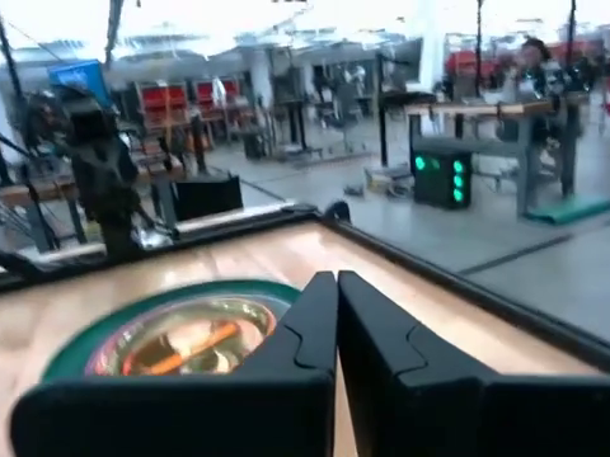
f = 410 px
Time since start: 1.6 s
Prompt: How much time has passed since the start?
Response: 1.6 seconds

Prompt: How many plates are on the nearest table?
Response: One plate

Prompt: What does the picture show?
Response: A robot gripper's view of a green-rimmed plate on a wooden table in a large, busy workspace.

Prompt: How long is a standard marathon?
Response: A standard marathon is about 42.2 kilometres long.

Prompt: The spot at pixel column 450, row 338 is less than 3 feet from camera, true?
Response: Yes.

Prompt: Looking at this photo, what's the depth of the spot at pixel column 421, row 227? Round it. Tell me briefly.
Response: 11 feet or so.

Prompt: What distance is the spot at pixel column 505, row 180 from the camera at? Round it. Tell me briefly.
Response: About 13 feet.

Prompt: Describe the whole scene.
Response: A black gripper reaches over a light wooden table with a black edge, where a green-rimmed plate holds an orange stick-like item. Behind it is a large, bright workspace with a grey floor, more tables and various equipment. A dark box with glowing green lights stands on the floor to the right.

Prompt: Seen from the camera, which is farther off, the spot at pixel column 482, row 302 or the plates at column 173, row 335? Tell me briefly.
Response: It's the spot at pixel column 482, row 302.

